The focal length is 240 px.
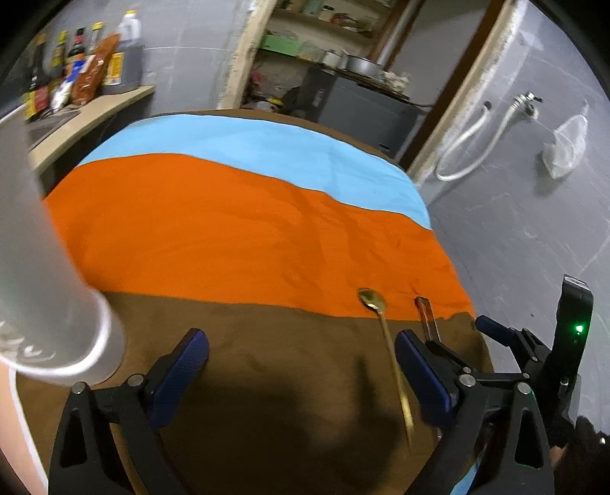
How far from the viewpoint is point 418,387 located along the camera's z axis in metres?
0.078

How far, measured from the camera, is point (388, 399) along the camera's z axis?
13.3cm

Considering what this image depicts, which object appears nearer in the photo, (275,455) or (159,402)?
(159,402)

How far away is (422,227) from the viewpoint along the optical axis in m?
0.311

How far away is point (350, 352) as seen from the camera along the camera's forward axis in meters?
0.150

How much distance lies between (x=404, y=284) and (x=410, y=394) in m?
0.111

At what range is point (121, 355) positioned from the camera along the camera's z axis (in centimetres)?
9.6

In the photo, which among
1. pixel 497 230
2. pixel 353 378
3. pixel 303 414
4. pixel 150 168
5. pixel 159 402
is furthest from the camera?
pixel 497 230

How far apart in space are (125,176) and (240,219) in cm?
12.9

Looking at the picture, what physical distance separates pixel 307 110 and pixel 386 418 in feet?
4.163

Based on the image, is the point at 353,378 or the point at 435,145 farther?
the point at 435,145

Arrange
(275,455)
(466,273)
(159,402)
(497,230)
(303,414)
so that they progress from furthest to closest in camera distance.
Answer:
(466,273), (497,230), (303,414), (275,455), (159,402)

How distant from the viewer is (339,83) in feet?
2.485

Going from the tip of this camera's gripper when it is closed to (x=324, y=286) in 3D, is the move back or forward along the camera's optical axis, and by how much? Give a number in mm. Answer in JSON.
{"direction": "forward", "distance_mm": 50}

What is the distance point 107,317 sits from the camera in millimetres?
91

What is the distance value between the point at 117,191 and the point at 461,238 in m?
0.916

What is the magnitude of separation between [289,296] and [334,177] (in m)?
0.189

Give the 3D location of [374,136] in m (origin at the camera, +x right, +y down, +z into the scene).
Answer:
(0.363, -0.638, 0.994)

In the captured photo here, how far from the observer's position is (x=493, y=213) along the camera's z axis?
566mm

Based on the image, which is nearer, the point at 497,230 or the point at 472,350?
the point at 472,350

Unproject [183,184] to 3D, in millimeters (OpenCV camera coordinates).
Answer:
(-107, -74, 186)

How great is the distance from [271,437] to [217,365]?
5.0 cm

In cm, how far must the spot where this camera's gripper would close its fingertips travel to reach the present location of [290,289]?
4.2

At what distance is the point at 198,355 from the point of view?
0.101 m

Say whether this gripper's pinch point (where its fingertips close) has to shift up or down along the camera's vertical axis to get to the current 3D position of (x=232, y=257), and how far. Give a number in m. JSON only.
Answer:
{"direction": "up", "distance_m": 0.040}

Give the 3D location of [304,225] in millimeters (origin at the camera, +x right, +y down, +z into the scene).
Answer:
(3, -36, 214)

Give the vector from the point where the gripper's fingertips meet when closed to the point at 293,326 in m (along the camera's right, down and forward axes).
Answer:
(-0.005, 0.005, 0.019)
